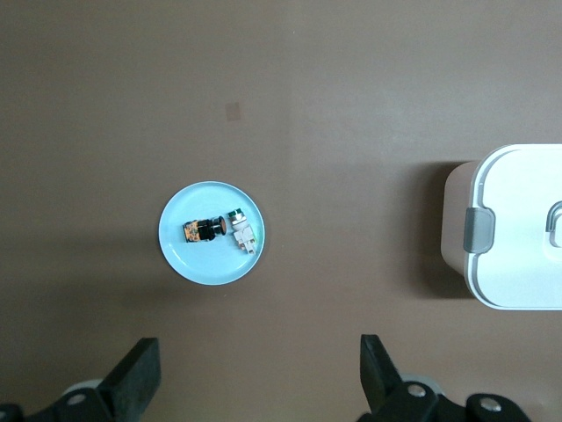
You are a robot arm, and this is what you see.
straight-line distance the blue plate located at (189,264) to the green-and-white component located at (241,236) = 4.6in
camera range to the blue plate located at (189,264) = 24.2in
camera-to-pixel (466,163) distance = 24.1in
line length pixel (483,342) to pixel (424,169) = 14.2in
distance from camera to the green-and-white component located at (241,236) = 22.8in
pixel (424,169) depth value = 24.1in
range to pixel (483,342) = 25.9in
